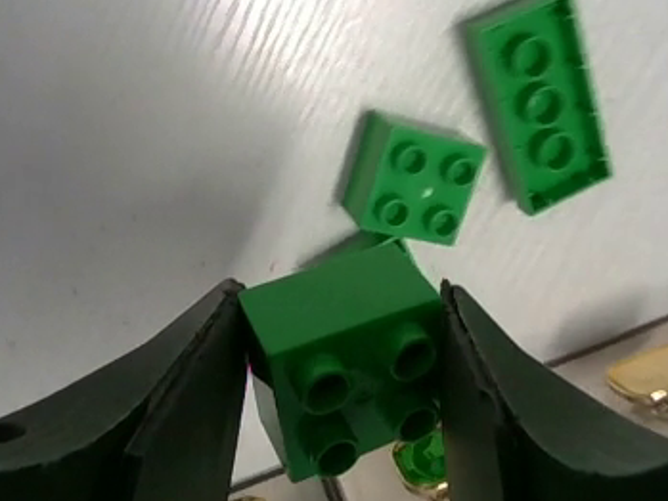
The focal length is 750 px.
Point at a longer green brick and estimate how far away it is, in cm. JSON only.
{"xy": [525, 48], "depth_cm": 22.3}
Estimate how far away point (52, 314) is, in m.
0.214
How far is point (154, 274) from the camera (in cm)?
21.9
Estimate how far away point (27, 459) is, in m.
0.063
